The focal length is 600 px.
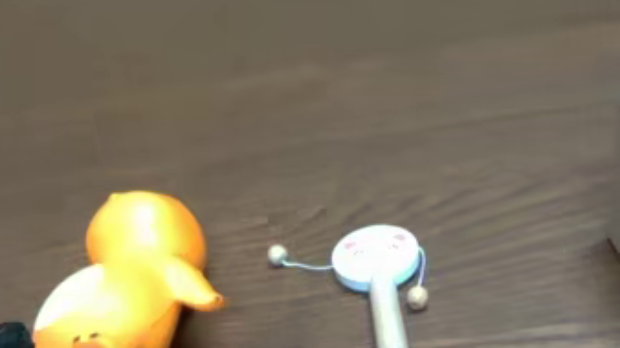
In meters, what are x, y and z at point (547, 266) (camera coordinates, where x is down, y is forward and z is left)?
(0.050, 0.319, -0.128)

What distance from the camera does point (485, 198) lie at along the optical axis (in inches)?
14.83

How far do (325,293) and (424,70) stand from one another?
0.914 feet

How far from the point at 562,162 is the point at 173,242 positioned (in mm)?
254

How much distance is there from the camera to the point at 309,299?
336 millimetres

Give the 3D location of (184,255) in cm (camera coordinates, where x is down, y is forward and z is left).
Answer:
(4.2, 31.3, 6.5)

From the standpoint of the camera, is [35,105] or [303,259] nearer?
[303,259]

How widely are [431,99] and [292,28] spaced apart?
172mm

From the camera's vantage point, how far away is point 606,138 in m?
0.40

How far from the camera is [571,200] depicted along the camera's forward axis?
14.10 inches

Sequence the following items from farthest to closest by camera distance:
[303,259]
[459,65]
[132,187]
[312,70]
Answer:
[312,70] > [459,65] > [132,187] > [303,259]

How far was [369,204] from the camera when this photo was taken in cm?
39.5

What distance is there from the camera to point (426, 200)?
1.269 ft

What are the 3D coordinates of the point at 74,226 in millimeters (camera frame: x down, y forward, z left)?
(38, 446, 173)

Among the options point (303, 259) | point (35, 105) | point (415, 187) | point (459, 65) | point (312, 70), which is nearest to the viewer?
point (303, 259)

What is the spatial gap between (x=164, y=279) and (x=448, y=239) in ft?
0.54

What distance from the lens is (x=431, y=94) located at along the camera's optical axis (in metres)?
0.50

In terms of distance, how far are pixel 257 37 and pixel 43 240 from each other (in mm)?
279

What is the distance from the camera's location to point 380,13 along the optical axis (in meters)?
0.57

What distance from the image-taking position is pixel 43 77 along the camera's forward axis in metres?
0.63

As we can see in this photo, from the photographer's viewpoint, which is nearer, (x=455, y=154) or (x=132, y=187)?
(x=455, y=154)

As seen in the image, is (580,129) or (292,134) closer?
(580,129)

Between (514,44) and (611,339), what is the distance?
34.3cm
